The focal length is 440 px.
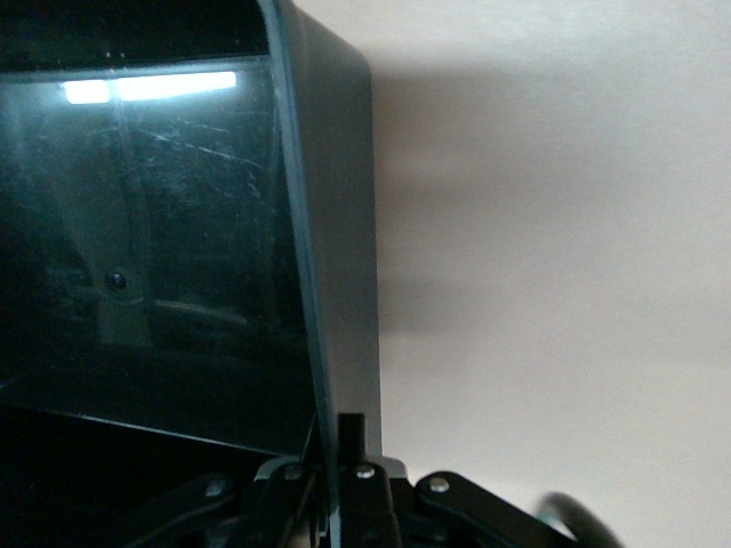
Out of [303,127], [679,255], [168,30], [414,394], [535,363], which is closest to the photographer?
[303,127]

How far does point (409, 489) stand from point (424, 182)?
0.14 meters

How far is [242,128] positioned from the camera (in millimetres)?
192

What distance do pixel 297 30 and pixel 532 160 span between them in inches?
5.43

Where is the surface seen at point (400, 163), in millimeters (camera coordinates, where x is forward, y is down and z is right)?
(209, -53, 15)

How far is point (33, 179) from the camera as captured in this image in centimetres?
23.6

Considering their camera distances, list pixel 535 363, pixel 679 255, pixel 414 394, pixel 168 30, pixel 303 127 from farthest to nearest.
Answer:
pixel 414 394 → pixel 535 363 → pixel 679 255 → pixel 168 30 → pixel 303 127

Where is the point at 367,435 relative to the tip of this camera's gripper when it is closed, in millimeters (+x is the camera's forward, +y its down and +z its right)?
(7, 2, 10)

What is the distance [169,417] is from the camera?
0.870ft

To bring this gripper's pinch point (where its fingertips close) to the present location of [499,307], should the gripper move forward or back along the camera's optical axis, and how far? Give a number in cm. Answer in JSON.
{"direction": "forward", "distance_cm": 6.6}

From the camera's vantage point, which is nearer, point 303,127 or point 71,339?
point 303,127

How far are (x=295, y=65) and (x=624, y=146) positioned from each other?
0.16 meters

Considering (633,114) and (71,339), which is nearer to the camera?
(633,114)

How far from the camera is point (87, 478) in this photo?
9.09 inches

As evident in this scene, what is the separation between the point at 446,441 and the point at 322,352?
0.19 metres

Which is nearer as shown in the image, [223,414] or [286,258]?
[286,258]

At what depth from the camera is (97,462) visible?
240mm

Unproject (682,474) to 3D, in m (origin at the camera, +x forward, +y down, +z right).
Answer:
(0.252, 0.114, 0.181)

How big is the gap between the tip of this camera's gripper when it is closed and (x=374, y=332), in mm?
43

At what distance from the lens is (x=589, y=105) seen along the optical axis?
18.3cm

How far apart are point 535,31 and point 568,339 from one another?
0.15 metres

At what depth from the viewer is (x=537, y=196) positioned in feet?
0.66

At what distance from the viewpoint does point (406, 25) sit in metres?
0.18

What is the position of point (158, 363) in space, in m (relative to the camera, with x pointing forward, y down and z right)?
(0.261, 0.052, -0.125)

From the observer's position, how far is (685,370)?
0.22 m

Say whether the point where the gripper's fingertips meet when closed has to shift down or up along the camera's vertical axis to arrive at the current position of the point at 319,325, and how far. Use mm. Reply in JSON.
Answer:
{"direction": "up", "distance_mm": 48}

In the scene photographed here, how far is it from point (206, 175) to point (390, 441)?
0.20 m
